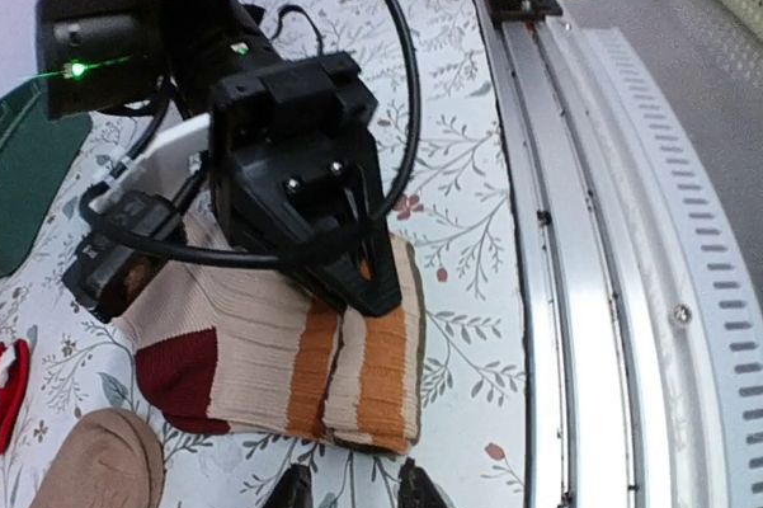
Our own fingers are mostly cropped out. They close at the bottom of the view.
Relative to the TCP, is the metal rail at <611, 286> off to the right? Yes.
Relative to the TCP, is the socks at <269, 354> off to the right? No.
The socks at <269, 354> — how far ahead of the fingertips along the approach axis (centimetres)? About 9.7cm.
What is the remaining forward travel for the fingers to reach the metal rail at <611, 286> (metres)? About 0.097m.
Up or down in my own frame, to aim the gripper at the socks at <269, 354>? Down.
